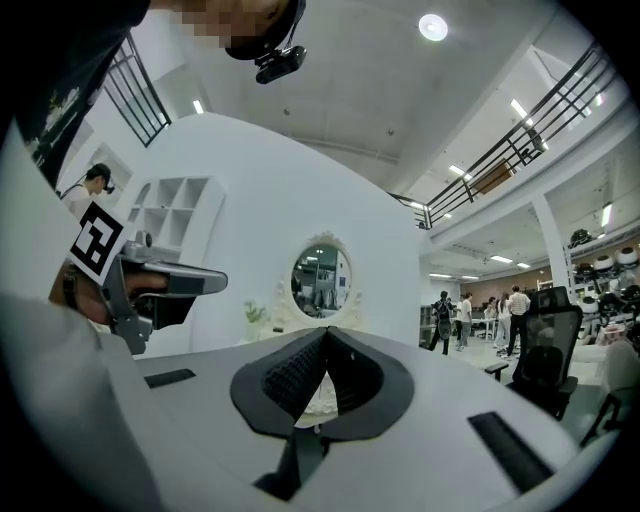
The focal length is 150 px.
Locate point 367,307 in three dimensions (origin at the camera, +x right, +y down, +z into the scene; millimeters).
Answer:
(326, 390, 1069)

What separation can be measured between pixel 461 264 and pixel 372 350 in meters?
5.527

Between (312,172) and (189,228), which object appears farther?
(312,172)

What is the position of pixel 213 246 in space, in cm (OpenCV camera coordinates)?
(-89.6, -7.1, 106.9)

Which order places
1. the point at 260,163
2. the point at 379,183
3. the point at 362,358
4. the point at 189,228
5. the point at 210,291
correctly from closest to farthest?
the point at 362,358, the point at 210,291, the point at 189,228, the point at 260,163, the point at 379,183

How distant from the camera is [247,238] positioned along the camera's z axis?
3.559 ft

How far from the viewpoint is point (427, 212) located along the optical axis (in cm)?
334.3

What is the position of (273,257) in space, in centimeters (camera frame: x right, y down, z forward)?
(-36.7, 1.7, 107.1)

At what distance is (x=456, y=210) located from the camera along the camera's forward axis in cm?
261.0

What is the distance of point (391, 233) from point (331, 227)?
552 millimetres

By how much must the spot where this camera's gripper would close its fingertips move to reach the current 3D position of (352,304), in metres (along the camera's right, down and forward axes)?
(0.214, 0.302, 0.942)

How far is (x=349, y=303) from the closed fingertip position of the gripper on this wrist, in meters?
1.003

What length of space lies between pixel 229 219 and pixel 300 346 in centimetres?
132.9

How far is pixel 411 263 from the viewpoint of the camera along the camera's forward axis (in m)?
1.236

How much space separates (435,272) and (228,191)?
575.6 cm

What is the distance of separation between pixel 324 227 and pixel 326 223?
0.041 m

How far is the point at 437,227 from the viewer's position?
2.867m

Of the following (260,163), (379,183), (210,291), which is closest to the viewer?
(210,291)

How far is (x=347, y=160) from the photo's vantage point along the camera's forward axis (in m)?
4.684

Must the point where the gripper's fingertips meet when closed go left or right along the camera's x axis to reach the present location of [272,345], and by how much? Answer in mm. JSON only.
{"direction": "left", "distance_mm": 24}

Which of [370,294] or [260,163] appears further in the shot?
[260,163]

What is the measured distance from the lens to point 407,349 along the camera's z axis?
7.0 cm

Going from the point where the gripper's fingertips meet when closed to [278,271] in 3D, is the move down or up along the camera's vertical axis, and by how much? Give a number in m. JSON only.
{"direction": "down", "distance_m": 0.063}

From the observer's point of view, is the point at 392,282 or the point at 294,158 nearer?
the point at 392,282

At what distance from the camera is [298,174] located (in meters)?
1.324

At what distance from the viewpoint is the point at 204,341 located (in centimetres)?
81.2

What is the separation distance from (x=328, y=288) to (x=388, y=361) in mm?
1054
